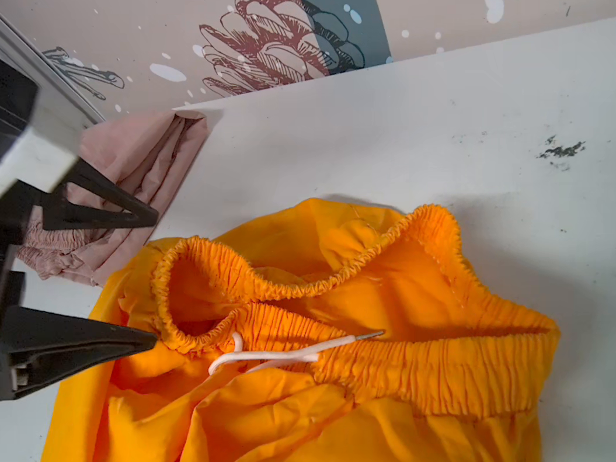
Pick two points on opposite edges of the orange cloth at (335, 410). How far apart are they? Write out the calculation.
Real size ≈ 27.9 cm
Opposite edges: (55, 408), (535, 413)
Size in the image = √((535 - 55)² + (413 - 408)²) = 480 px
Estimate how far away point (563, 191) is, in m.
0.281
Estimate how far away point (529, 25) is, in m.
0.381
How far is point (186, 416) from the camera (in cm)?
22.4
